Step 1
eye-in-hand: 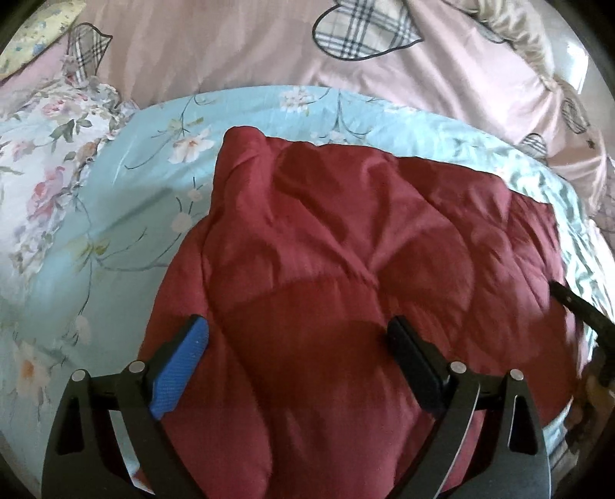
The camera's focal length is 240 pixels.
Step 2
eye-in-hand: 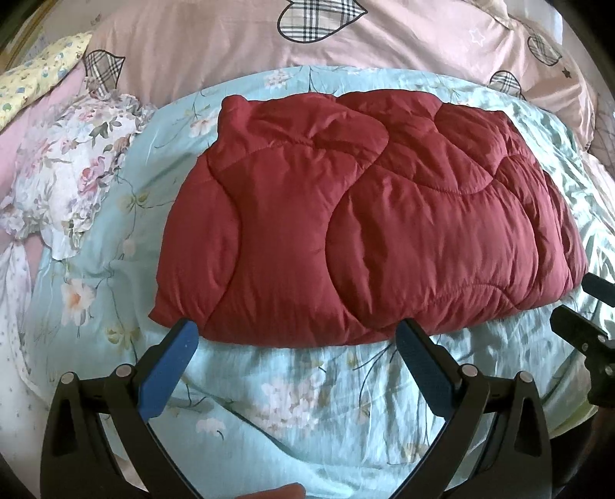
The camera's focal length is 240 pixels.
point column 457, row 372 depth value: 6.1 cm
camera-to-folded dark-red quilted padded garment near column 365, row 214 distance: 15.8 cm
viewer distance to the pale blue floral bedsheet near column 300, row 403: 18.6 cm
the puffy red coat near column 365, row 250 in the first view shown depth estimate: 13.3 cm
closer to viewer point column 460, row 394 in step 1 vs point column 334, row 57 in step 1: point column 460, row 394 in step 1
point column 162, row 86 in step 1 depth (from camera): 31.7 cm
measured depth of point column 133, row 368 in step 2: 6.3 cm
